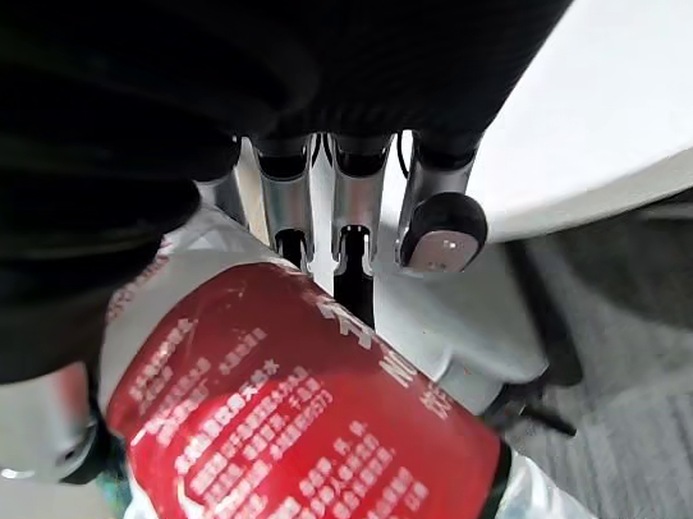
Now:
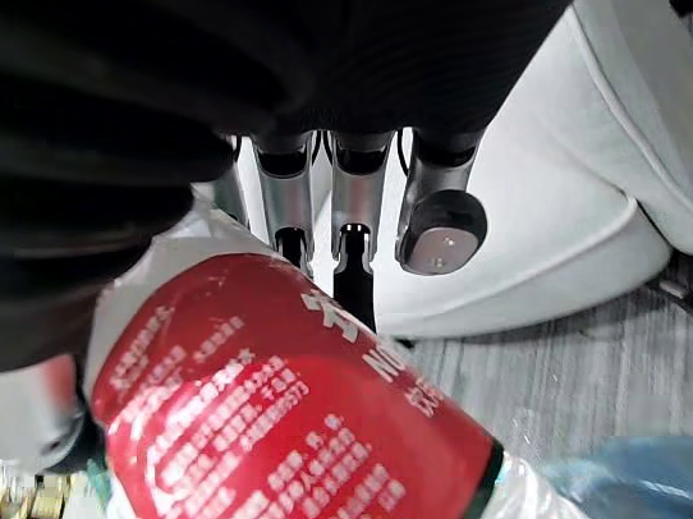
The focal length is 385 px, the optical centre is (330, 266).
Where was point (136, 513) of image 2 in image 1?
moved
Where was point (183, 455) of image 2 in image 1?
moved
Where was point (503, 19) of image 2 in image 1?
on the gripper
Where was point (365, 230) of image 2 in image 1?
on the gripper
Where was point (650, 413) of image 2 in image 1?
hidden
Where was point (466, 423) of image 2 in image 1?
on the gripper
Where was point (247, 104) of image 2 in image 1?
on the gripper
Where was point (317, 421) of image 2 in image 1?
moved
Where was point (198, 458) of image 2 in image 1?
moved
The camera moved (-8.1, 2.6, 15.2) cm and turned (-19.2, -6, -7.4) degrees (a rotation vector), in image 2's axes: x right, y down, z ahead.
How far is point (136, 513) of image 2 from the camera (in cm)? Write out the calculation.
Same point in image 1: it moved, so can't triangulate
Depth ≈ 6.3 cm
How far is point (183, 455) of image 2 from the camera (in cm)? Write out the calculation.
Same point in image 1: it moved, so can't triangulate
Depth ≈ 6.3 cm
